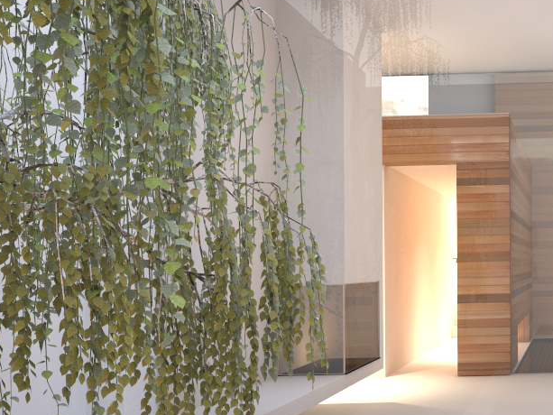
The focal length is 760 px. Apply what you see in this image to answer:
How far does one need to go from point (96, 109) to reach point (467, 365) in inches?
107

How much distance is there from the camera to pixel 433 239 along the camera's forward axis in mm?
3888

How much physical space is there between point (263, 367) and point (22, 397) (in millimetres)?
2098

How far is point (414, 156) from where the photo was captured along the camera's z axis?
3956 millimetres

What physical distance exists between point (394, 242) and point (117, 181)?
225cm

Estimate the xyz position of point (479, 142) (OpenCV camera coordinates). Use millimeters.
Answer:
(972, -345, 3839)

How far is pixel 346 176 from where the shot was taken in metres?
4.08

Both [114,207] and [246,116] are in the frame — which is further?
[246,116]

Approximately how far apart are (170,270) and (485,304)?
2.55 m

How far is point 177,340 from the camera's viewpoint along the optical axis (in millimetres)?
2013

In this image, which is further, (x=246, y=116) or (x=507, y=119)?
(x=246, y=116)

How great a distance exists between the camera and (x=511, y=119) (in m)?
3.79

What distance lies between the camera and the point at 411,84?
3.99 m

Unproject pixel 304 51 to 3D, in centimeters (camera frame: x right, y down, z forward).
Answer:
(13, -80, 420)

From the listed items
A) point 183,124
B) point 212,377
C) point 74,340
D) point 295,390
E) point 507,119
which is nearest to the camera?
point 74,340

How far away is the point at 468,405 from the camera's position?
376cm

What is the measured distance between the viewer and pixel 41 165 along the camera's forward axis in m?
1.91

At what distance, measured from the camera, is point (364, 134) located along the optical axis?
13.3ft

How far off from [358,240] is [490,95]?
999 mm

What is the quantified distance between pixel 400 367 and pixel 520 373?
0.62 meters

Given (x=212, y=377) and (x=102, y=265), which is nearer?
(x=102, y=265)

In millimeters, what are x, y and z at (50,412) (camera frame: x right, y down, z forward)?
(-945, 928, 3919)

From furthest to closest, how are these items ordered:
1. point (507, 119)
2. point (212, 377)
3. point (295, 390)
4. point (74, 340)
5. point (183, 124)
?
point (295, 390)
point (507, 119)
point (212, 377)
point (183, 124)
point (74, 340)
